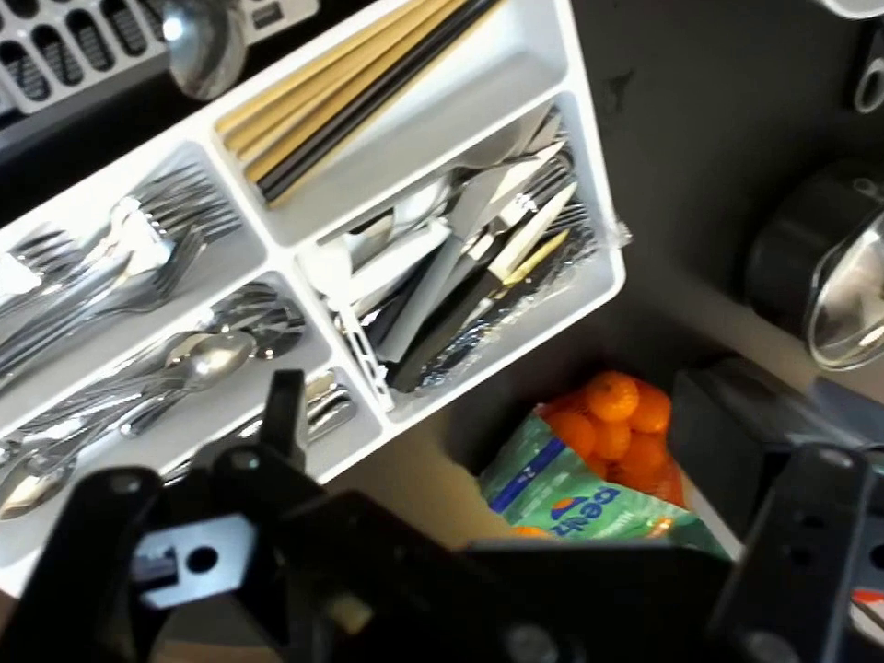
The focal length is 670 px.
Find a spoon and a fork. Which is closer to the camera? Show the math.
Spoon: at (193, 52), depth ≈ 25.0 cm
Fork: at (34, 263), depth ≈ 38.5 cm
Depths: 25.0 < 38.5
Closer: spoon
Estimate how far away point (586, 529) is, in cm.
62.1
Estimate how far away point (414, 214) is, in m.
0.452
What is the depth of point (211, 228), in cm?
41.0
